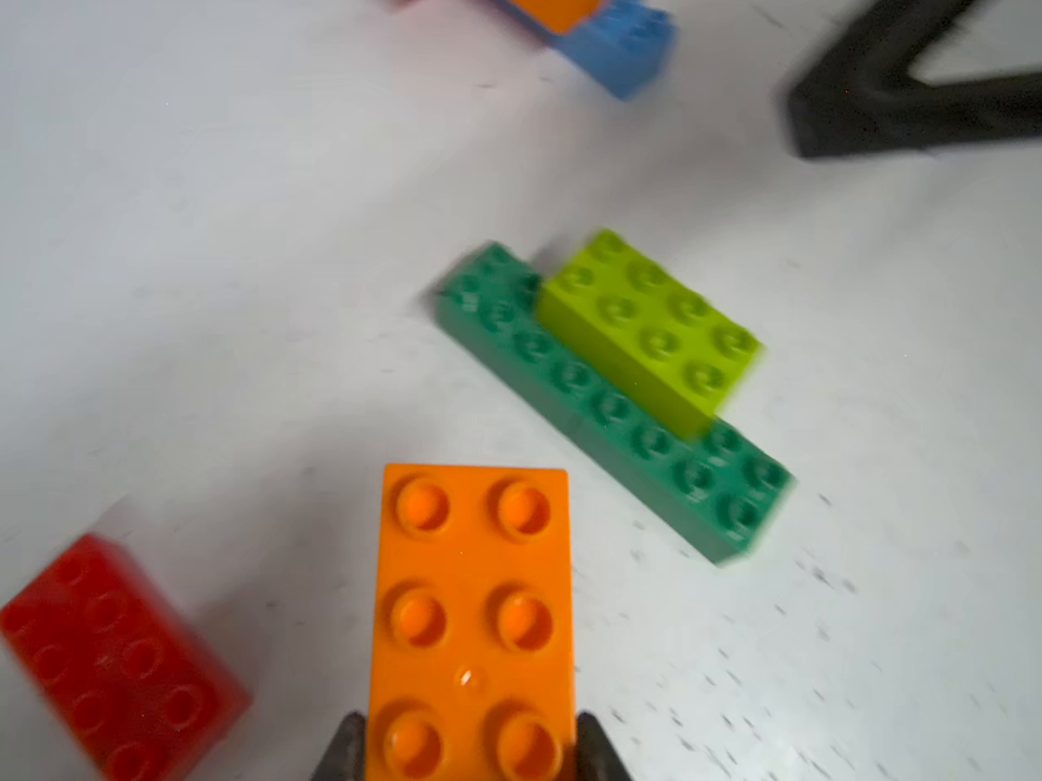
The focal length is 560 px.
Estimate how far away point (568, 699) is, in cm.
8.4
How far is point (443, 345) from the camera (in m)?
0.210
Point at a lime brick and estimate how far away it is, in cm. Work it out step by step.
Location: (616, 307)
Edge pixels: (564, 269), (727, 395)
Size in the image = √((727 - 564)² + (395 - 269)²) = 206 px
Physical size ≈ 6.0 cm
Depth = focal length · physical size / size in the image = 560 · 6.0 / 206 = 16.3 cm
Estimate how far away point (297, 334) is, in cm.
20.8
